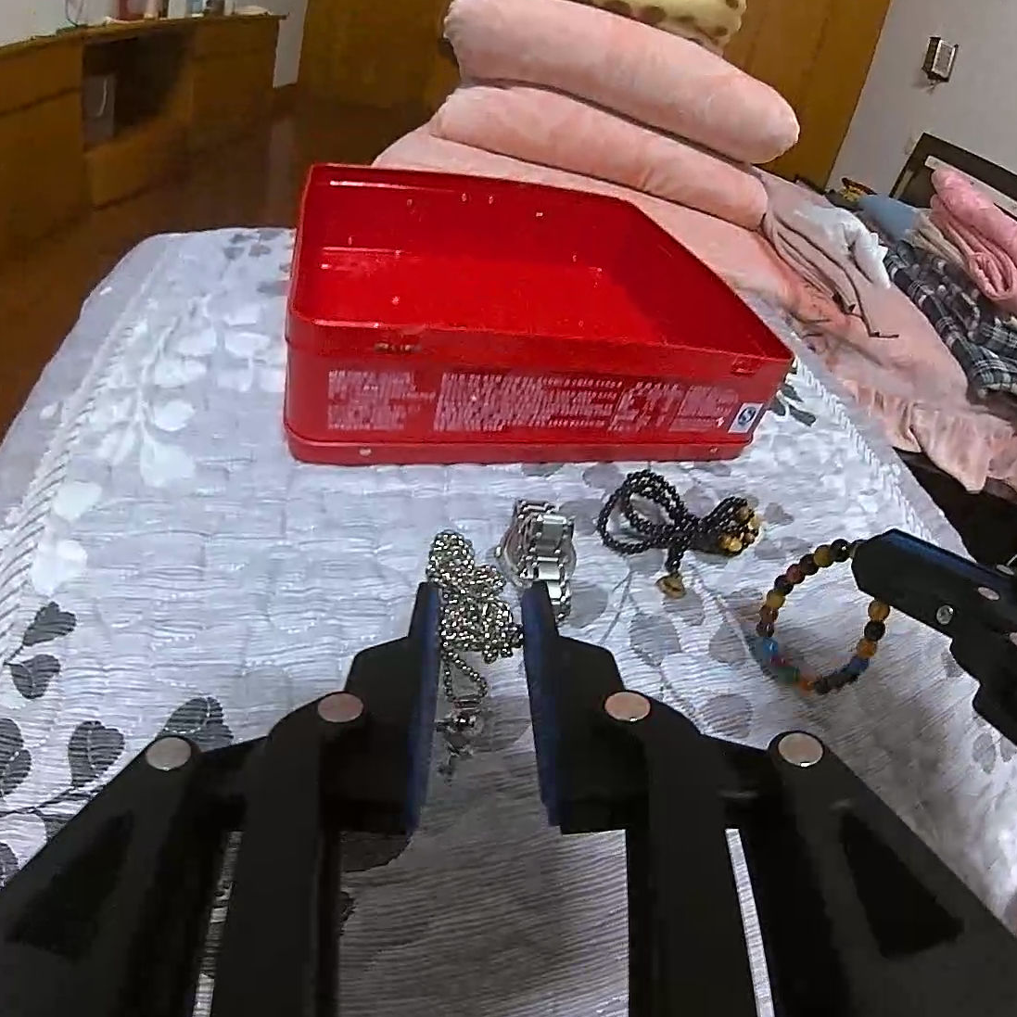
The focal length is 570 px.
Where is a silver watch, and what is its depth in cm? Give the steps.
Location: (535, 551)
Edges: (495, 553), (575, 563)
Span in the image = sqrt((575 - 495)**2 + (563 - 553)**2) = 81 px
Real span ~ 3.2 cm
Distance = focal length * real span / span in the image = 570 * 3.2 / 81 = 22.5 cm
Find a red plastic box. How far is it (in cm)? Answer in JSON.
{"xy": [581, 354], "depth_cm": 22.6}
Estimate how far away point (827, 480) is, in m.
0.306
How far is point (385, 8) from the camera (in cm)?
282.9
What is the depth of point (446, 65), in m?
3.046
